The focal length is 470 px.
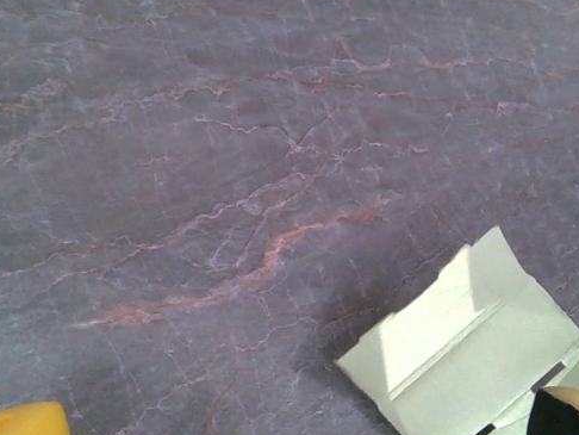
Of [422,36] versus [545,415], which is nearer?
[545,415]

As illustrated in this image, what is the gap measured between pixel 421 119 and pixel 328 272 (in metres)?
0.13

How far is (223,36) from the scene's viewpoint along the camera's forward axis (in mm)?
279

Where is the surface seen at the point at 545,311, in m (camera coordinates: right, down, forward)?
(0.121, 0.045, 0.218)

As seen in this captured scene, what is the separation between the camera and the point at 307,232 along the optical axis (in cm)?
25.6

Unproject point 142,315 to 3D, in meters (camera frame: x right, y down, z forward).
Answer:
(-0.067, 0.045, 0.212)

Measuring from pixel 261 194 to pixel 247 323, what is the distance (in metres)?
0.07

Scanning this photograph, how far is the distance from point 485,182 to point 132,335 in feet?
0.80

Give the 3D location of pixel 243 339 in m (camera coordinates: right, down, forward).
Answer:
(-0.022, 0.059, 0.225)

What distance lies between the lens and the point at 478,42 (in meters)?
0.36

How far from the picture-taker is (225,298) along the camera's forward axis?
0.23 metres

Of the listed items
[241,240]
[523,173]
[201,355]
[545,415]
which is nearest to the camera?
[545,415]

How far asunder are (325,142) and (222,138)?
0.06 metres

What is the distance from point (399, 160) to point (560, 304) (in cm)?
14.5

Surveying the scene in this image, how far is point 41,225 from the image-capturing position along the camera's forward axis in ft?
0.69

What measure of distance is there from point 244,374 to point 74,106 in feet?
0.51

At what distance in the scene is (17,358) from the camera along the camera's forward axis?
18.9 centimetres

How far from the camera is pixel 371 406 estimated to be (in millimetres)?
236

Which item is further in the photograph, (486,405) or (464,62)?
(464,62)

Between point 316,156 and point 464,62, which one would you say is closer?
point 316,156

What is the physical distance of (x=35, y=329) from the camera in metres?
0.20

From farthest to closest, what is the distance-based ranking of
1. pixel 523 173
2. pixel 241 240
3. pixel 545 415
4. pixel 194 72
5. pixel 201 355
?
pixel 523 173, pixel 194 72, pixel 241 240, pixel 201 355, pixel 545 415

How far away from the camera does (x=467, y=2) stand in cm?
37.3
